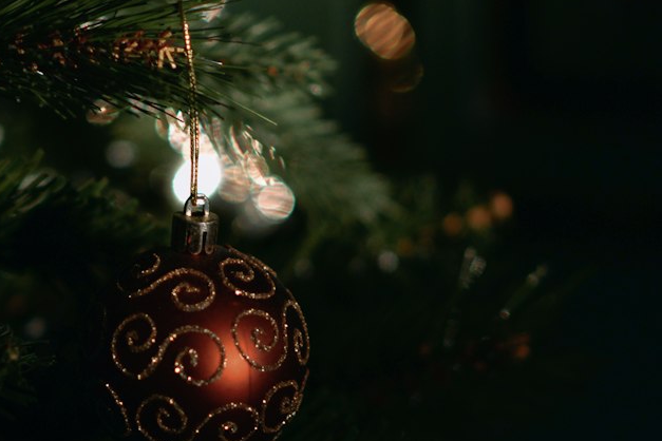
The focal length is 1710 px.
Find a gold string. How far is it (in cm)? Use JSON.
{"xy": [192, 102], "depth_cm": 48.2}
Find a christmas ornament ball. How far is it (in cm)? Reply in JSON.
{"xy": [202, 351], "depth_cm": 48.8}
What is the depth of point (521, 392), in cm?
61.0
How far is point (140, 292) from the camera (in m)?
0.49
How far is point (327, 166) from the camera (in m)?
0.64
